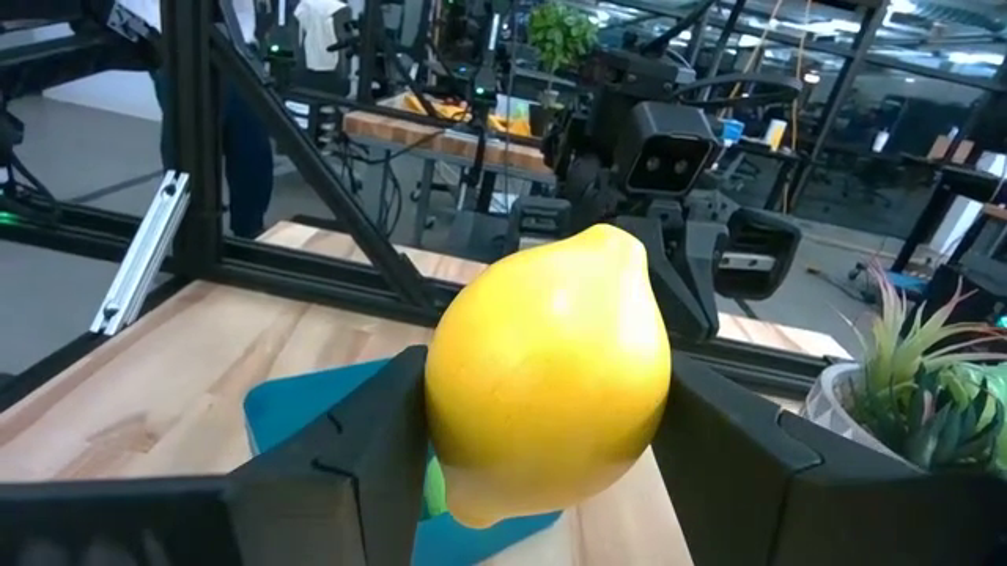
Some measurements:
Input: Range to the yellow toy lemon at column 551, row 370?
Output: 80mm
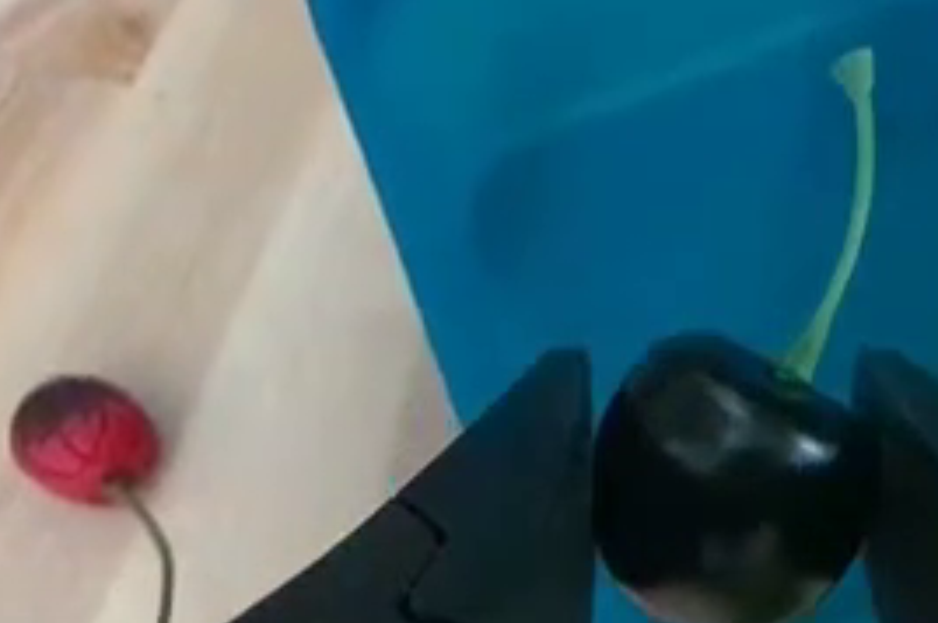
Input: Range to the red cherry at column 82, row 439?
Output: 184mm
